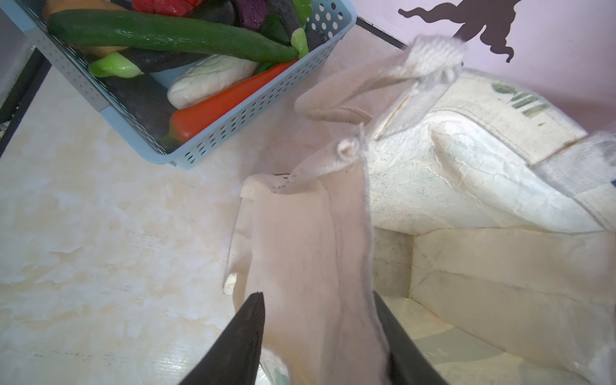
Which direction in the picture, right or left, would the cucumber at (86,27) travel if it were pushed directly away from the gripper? left
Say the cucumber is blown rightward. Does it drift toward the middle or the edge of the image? the middle
